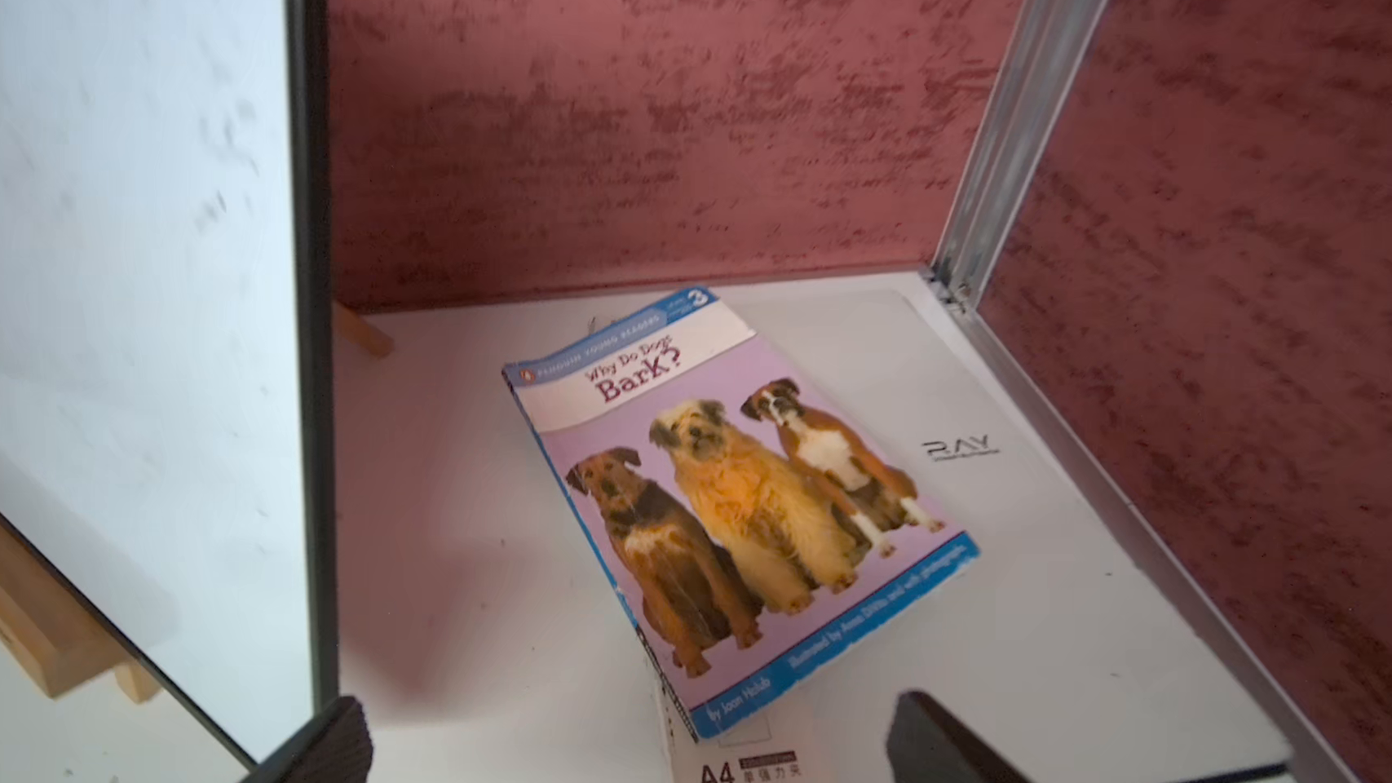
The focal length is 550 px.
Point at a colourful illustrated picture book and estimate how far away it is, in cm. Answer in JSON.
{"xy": [769, 538], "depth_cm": 26.6}
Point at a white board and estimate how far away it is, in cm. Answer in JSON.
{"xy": [84, 141], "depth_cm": 14.5}
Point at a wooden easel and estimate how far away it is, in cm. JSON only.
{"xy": [51, 634], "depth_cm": 22.6}
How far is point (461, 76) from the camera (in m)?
0.369
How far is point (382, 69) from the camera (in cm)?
36.3
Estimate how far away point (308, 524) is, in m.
0.141
